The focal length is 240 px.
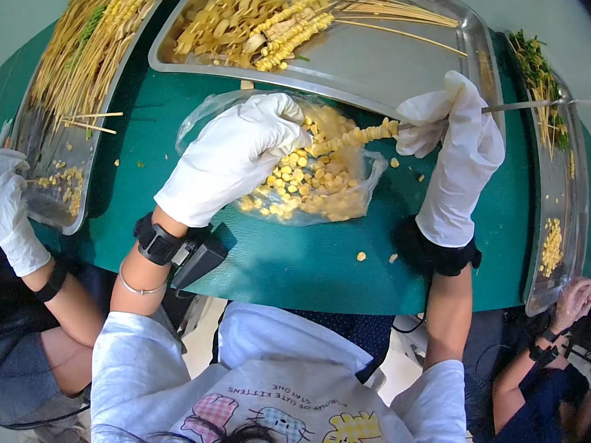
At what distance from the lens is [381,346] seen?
40.3 cm

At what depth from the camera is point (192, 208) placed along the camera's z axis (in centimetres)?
19.7

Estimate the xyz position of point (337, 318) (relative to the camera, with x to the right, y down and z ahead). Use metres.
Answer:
(0.072, 0.162, 0.383)

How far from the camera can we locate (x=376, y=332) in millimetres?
398

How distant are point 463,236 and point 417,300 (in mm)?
139

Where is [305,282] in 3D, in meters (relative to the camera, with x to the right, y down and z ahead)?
(0.012, 0.072, 0.284)

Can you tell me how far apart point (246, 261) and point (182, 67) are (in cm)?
24.2

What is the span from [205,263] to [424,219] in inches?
8.79

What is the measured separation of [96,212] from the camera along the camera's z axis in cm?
26.2

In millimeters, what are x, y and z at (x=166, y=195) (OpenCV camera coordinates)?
(-116, -23, 196)

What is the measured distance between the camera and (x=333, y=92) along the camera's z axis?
0.22 m

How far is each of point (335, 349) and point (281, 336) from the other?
93mm

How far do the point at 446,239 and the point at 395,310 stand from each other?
142mm

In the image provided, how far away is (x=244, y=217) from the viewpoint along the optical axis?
27.4 centimetres

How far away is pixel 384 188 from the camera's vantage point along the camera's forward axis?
0.28 m

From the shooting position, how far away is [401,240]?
28.1cm

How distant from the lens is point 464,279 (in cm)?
21.8

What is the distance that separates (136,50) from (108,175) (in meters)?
0.21
